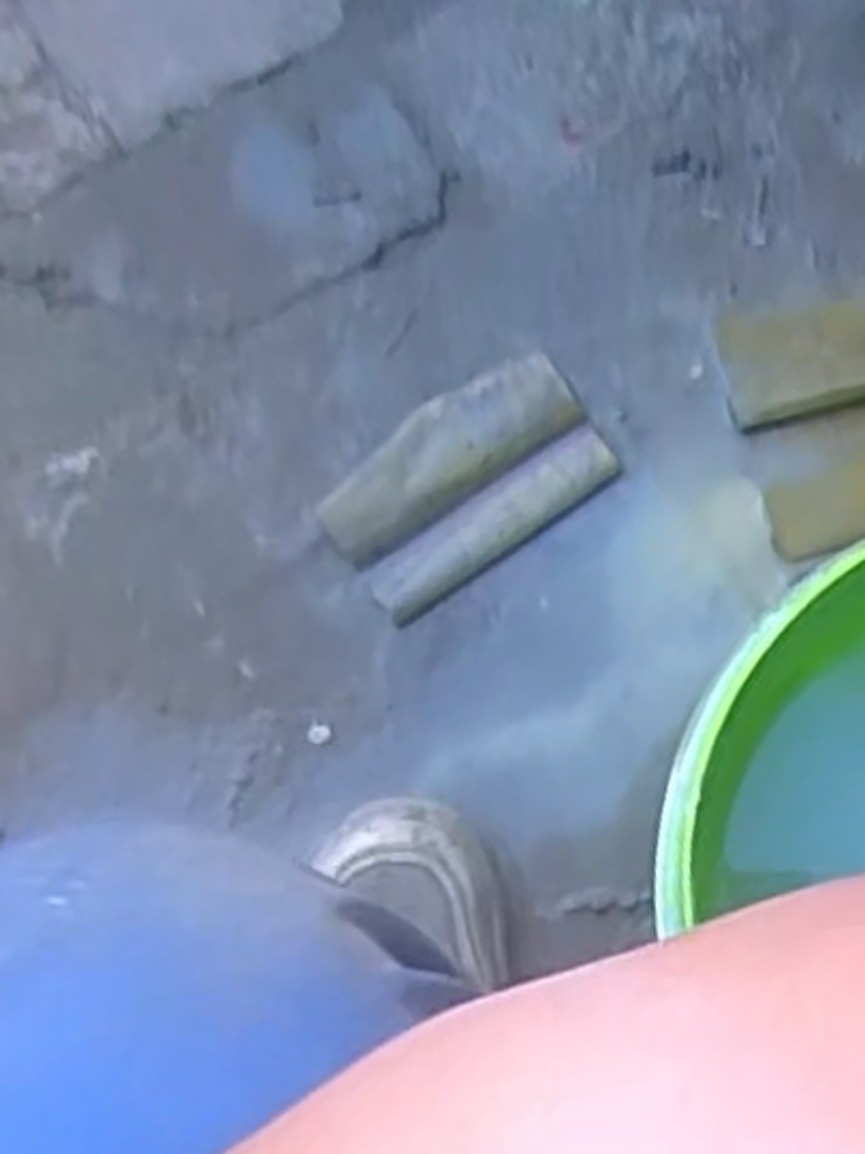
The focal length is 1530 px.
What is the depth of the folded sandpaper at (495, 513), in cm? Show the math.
Opposite edges: (378, 604), (608, 445)
Physical span ≈ 13.4 cm
Span in pixels = √((608 - 378)² + (604 - 445)²) = 280 px
Distance = focal length · physical span / span in pixels = 1530 · 13.4 / 280 = 73.2 cm
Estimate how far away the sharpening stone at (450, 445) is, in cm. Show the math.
Opposite edges: (325, 532), (560, 373)
Physical span ≈ 13.6 cm
Span in pixels = √((560 - 325)² + (532 - 373)²) = 284 px
Distance = focal length · physical span / span in pixels = 1530 · 13.6 / 284 = 73.3 cm
